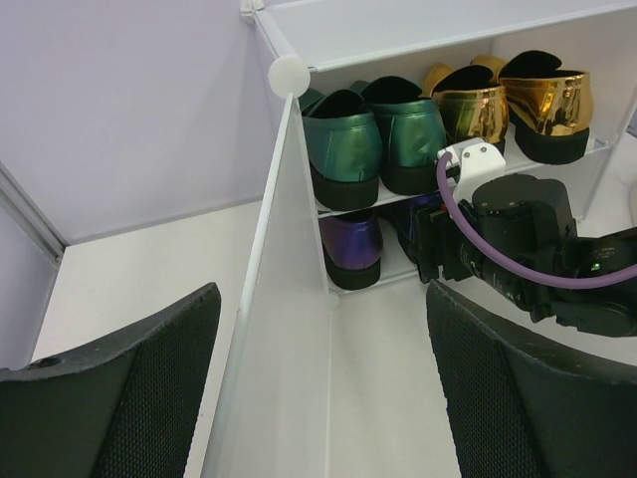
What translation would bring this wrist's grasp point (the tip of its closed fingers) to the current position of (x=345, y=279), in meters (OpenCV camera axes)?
(0.031, 0.033, 0.382)

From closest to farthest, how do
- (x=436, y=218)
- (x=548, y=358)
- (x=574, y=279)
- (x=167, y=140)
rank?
(x=548, y=358), (x=574, y=279), (x=436, y=218), (x=167, y=140)

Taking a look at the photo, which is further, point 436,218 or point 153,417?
point 436,218

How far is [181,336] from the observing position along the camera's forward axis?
4.27 inches

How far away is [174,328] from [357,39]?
1.239ft

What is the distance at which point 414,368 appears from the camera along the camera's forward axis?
476mm

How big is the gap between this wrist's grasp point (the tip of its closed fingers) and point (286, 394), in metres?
0.113

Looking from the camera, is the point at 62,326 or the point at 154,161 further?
the point at 154,161

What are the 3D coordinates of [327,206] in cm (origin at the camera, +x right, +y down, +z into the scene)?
(0.5, -4.0, 44.9)

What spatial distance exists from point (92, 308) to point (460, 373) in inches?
24.75

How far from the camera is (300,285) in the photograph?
0.314 meters

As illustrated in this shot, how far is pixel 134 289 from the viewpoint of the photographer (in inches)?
24.03

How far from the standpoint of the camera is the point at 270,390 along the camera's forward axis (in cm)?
19.3

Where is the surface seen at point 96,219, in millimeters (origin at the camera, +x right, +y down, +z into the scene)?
(-416, -39, 707)

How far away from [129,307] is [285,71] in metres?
0.442

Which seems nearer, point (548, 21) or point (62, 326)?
point (548, 21)

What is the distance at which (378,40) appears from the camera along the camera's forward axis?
1.261 ft

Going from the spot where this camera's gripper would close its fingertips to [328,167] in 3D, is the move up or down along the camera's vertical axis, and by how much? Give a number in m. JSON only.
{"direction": "up", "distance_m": 0.099}

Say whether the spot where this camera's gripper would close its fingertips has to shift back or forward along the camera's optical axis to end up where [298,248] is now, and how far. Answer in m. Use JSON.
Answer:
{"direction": "forward", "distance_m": 0.165}

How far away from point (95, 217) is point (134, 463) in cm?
73.0

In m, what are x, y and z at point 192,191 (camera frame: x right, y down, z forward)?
(-0.243, -0.092, 0.722)

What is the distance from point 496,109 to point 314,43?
22.3 cm

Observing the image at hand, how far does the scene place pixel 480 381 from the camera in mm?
96

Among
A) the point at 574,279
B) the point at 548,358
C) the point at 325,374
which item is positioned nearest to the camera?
the point at 548,358

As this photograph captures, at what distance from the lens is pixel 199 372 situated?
12.4 centimetres

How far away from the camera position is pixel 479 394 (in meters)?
0.097

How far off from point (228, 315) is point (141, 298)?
14.8cm
